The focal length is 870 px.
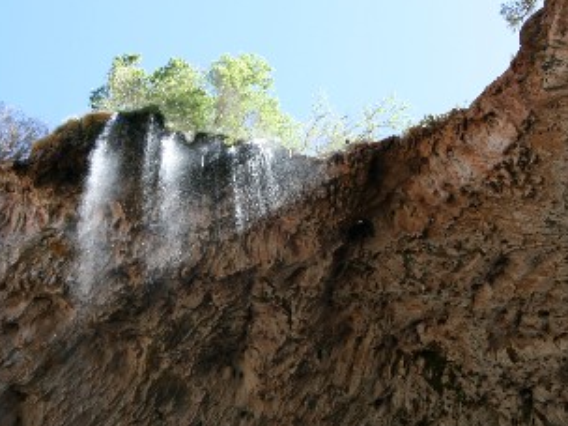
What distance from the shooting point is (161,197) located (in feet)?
25.8

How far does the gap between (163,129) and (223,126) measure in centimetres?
511

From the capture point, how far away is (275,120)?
45.6 ft

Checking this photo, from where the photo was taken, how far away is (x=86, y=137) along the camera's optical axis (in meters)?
7.95

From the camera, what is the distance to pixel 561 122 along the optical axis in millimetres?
6715

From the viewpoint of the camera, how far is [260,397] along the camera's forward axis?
27.2 ft

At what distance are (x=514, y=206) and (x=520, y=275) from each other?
0.75 meters

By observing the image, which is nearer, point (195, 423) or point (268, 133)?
point (195, 423)

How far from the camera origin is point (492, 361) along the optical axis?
8.33 m

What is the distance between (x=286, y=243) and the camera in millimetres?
7881

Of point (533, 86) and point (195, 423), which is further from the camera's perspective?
point (195, 423)

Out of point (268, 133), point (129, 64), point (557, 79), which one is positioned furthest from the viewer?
point (129, 64)

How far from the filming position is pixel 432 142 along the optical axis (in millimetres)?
7484

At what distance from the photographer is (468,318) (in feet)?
27.0

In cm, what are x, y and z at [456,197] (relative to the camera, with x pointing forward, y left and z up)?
(750, -149, 13)

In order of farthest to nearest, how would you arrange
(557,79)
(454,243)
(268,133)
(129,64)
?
(129,64) → (268,133) → (454,243) → (557,79)

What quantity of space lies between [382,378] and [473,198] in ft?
7.24

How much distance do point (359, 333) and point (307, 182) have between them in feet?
5.63

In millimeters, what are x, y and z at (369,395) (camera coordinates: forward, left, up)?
(8573, -849, -1819)

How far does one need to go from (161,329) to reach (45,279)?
1.14 meters

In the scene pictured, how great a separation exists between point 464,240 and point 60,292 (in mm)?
3650

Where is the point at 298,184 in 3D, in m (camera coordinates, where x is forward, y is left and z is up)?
(7.78, -0.12, 0.26)

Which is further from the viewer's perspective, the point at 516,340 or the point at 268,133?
the point at 268,133
